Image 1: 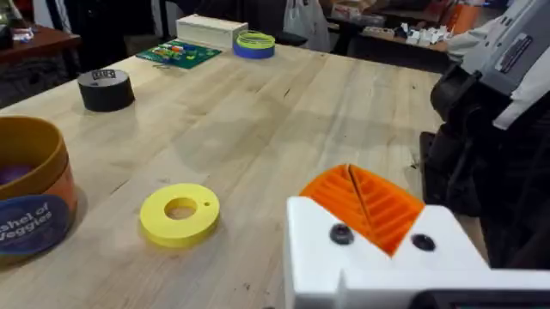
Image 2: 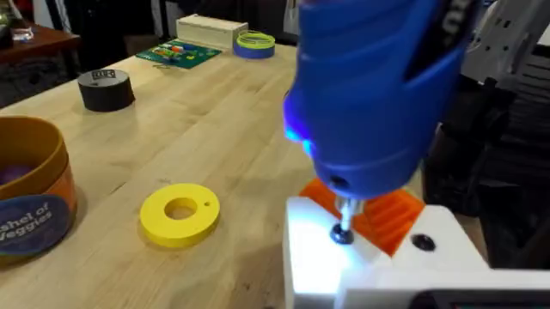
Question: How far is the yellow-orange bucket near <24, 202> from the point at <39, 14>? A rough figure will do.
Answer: roughly 2944 mm

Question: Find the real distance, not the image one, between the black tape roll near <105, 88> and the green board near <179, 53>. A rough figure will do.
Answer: roughly 343 mm

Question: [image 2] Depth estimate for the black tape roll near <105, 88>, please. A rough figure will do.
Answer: roughly 547 mm

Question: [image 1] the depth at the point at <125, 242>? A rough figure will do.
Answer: roughly 341 mm

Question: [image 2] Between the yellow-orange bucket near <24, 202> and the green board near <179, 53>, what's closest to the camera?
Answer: the yellow-orange bucket

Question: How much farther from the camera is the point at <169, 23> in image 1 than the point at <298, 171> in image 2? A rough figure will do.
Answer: 2314 mm

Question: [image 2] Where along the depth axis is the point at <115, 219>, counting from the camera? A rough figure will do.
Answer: roughly 365 mm

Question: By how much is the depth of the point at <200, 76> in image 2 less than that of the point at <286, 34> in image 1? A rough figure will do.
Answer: 605 mm

